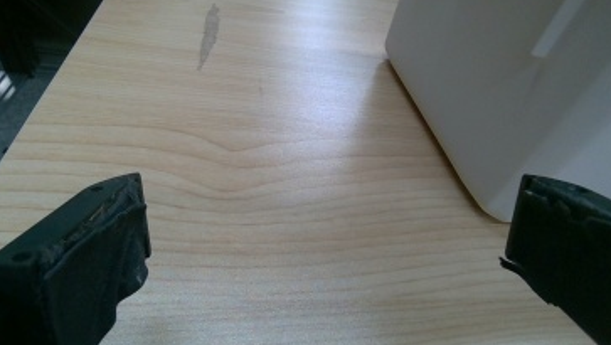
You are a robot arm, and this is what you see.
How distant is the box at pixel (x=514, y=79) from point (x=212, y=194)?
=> 12.6 centimeters
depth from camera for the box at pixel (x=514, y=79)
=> 14.4 centimeters
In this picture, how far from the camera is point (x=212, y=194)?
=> 14.7 centimeters
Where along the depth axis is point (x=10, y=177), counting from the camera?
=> 13.3 centimeters
